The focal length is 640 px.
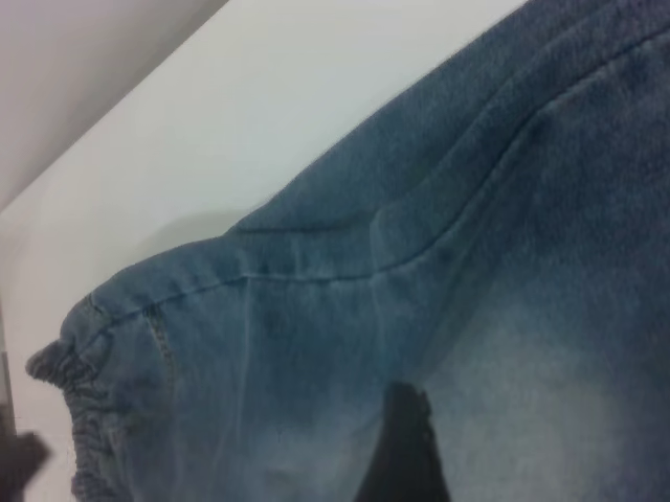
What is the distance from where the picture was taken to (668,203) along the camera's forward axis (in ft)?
0.577

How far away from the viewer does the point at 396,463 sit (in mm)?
93

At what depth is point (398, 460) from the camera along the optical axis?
9.4 centimetres

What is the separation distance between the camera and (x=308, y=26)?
0.980 ft
